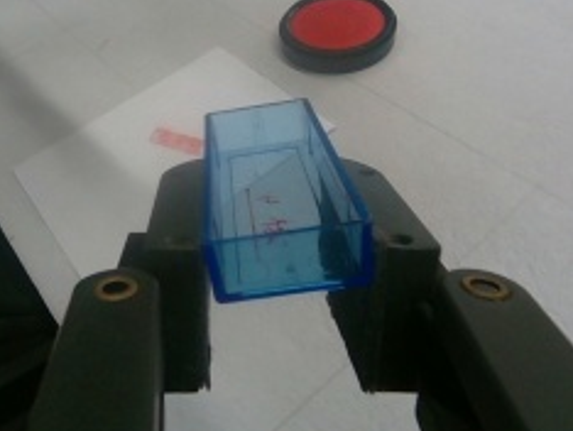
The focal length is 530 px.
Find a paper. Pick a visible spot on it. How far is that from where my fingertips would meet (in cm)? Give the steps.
Where the fingertips would meet: pixel (261, 204), depth: about 11.2 cm
Paper: pixel (89, 179), depth: about 28.7 cm
Forward = object depth - fingertip depth = 28.7 - 11.2 = 17.5 cm
Right of the fingertips: about -7.9 cm
Down from the fingertips: about -0.3 cm
Total distance = sqrt(forward^2 + right^2 + down^2) = sqrt(17.5^2 + (-7.9)^2 + (-0.3)^2) = 19.2 cm
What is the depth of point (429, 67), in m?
0.298
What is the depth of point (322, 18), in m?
0.325
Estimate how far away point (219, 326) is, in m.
0.220
